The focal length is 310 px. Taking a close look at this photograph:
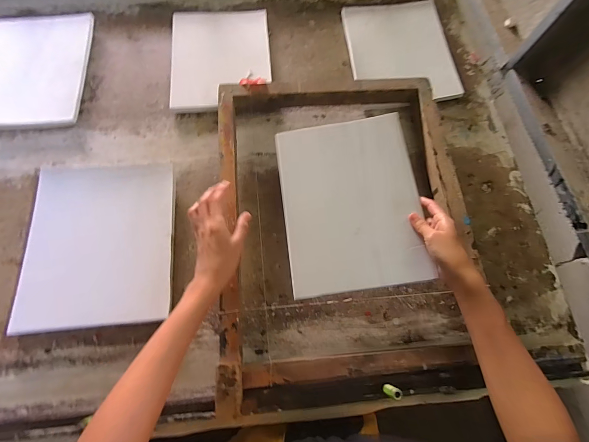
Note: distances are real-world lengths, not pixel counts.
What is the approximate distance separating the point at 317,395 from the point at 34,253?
491 mm

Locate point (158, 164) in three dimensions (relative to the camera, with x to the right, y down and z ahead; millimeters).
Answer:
(-246, -103, 553)

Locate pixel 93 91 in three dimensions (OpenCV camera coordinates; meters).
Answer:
(-0.404, -0.260, 0.615)

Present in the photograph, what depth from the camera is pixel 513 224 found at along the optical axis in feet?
1.782

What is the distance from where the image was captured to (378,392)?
0.420m

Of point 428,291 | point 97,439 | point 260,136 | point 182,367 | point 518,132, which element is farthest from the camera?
point 518,132

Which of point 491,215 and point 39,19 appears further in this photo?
point 39,19

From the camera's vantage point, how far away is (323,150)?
1.661ft

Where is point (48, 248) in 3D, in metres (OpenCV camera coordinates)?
(-0.397, 0.044, 0.494)

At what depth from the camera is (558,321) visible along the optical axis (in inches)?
19.41

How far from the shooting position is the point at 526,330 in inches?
19.29

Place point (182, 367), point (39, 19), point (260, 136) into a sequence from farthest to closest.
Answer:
point (39, 19)
point (260, 136)
point (182, 367)

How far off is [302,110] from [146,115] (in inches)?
12.11

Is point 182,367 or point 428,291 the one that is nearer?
point 182,367

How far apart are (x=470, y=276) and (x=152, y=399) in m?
0.386

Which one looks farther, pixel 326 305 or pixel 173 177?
pixel 173 177

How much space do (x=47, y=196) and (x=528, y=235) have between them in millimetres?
835

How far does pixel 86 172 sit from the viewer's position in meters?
0.543

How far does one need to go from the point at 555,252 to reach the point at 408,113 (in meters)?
0.630

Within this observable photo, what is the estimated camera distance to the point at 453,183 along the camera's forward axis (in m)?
0.509

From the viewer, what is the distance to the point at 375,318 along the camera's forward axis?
0.483 m

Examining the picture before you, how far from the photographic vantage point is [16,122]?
0.578m

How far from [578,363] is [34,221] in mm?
879
